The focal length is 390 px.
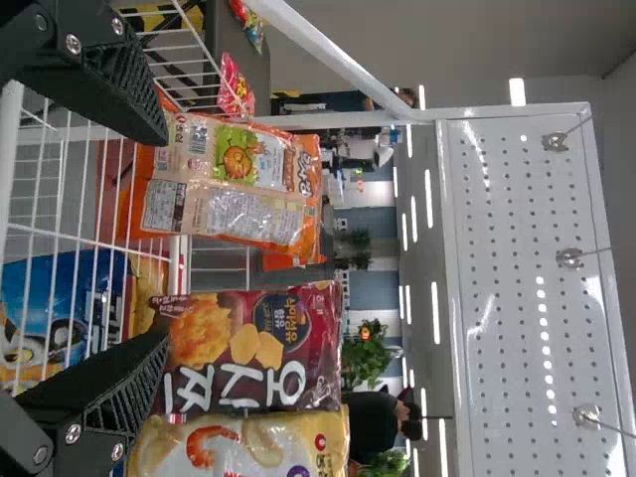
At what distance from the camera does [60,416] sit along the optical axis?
94 millimetres

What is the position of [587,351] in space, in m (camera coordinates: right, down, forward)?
(0.297, 0.129, 0.434)

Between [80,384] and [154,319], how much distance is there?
0.990ft

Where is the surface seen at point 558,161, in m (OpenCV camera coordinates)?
(0.287, -0.091, 0.472)

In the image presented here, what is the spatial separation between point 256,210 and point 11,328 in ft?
0.939

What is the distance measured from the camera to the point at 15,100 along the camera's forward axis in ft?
0.907

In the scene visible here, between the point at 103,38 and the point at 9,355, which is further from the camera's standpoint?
the point at 9,355

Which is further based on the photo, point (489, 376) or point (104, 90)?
point (489, 376)

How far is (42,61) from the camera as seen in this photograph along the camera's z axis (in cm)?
10.0

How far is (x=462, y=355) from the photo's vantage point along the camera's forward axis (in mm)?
447

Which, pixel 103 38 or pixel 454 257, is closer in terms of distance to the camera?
pixel 103 38

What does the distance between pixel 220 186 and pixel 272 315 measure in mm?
152

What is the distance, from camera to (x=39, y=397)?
3.97 inches

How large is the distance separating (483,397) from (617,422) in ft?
0.465

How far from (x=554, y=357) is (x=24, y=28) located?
51.1 cm

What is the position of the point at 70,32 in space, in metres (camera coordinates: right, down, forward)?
(-0.064, -0.052, 0.099)

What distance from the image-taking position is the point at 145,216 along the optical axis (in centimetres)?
40.9

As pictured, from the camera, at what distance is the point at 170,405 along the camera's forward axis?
37.7cm

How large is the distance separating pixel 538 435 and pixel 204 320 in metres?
0.381

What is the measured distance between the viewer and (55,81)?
0.113 meters

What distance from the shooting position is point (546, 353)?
0.437m
